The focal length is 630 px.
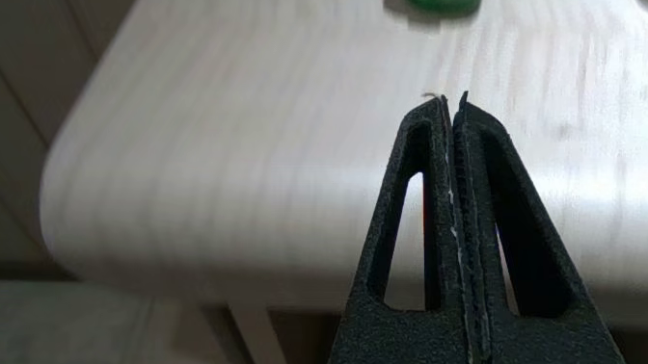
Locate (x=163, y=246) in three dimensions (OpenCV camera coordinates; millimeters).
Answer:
(-68, 27, 285)

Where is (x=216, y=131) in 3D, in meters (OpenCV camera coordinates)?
(-0.047, -0.023, 0.292)

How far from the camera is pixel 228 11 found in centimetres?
34.9

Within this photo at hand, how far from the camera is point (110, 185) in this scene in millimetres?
286

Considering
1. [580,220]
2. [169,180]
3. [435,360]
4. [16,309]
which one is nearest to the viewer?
[435,360]

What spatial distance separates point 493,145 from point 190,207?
0.602ft

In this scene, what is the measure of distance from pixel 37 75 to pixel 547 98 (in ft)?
2.356

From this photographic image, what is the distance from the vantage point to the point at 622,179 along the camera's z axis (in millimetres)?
251

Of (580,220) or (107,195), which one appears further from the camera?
(107,195)

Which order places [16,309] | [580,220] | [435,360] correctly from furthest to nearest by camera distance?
[16,309] > [580,220] > [435,360]

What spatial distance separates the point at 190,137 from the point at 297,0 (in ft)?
0.357

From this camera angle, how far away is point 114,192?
0.285 meters

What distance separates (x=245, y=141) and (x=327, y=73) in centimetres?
5.5

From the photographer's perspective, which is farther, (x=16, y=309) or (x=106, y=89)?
(x=16, y=309)

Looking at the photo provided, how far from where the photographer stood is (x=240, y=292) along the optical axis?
0.298 m

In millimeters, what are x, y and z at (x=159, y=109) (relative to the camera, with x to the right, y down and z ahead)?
(-75, -34, 304)

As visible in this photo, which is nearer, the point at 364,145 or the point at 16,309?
the point at 364,145

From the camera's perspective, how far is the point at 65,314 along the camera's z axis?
114.3cm

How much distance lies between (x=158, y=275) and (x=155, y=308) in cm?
86.1

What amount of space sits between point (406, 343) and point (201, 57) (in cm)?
26.7

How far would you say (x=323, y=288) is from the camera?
28.4cm

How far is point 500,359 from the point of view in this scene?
0.079 m

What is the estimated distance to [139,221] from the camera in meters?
0.284
